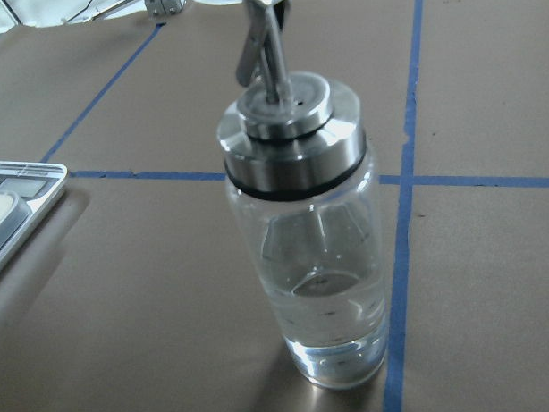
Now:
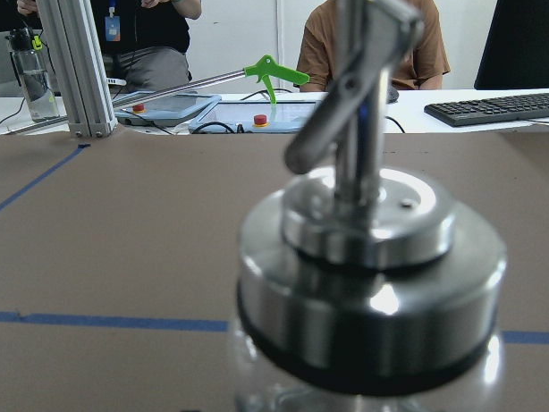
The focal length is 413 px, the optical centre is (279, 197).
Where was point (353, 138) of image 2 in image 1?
[263, 67]
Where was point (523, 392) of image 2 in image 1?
[509, 225]
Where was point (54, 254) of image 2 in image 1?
[150, 126]
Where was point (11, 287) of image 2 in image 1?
[123, 153]
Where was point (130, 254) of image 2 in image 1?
[205, 123]
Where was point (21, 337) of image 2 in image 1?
[136, 188]
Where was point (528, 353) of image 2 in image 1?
[527, 195]
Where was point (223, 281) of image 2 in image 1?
hidden
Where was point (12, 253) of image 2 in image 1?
[119, 127]
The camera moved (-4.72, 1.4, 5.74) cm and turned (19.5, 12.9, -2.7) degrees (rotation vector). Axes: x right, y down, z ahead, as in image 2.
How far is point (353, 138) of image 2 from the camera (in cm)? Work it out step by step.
Match in image 1: (263, 67)
Lens distortion: small
Without the rotation = (263, 67) rotated by (-19.5, -12.9, 2.7) degrees = (172, 208)
Disparity in x = 172 - 353 = -181 px
Pixels from centre = 172 - 279 = -107 px
Depth = (focal length · move right - pixels from centre · move ahead) / disparity = (413 · (-4.72) - (-107) · 5.74) / (-181) = (-1949.36 - (-614.18)) / (-181) = -1335.18 / (-181) = 7.4 cm
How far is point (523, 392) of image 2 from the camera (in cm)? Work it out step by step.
Match in image 1: (509, 225)
Lens distortion: small
Without the rotation = (509, 225) rotated by (-19.5, -12.9, 2.7) degrees = (407, 375)
Disparity in x = 407 - 523 = -116 px
Pixels from centre = 407 - 279 = 128 px
Depth = (focal length · move right - pixels from centre · move ahead) / disparity = (413 · (-4.72) - 128 · 5.74) / (-116) = (-1949.36 - 734.72) / (-116) = -2684.08 / (-116) = 23.1 cm
